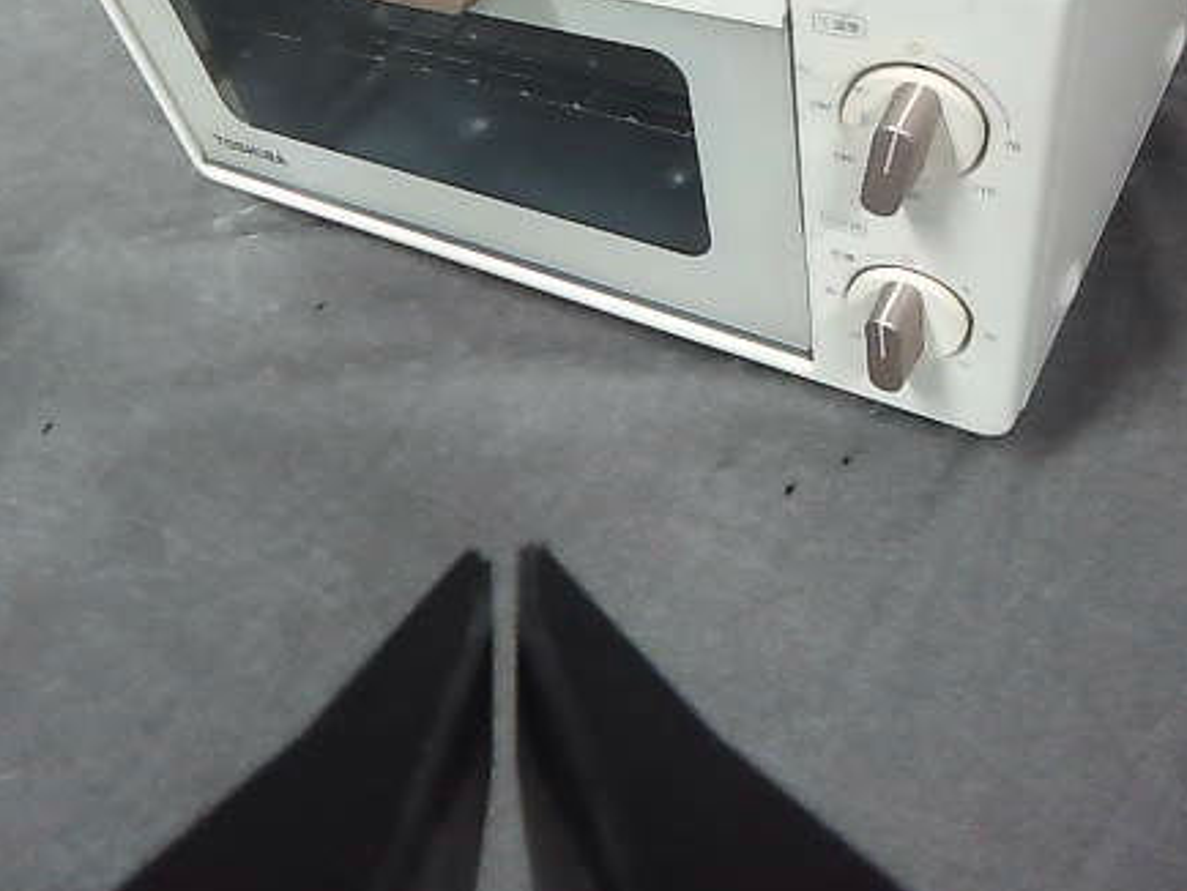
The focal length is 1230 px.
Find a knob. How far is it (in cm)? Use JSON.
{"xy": [917, 318], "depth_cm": 35.5}
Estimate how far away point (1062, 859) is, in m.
0.331
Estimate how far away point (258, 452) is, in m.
0.481
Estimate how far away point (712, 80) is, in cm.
34.0
